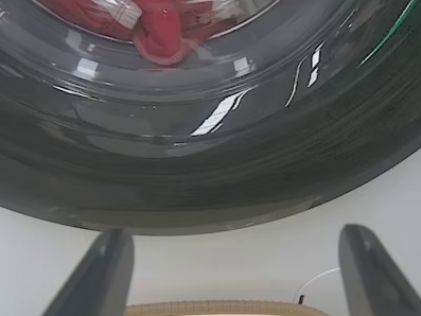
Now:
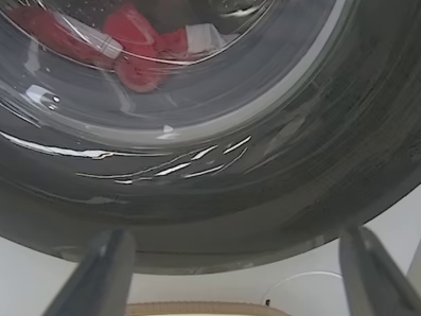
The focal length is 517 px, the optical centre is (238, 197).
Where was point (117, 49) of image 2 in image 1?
[134, 14]
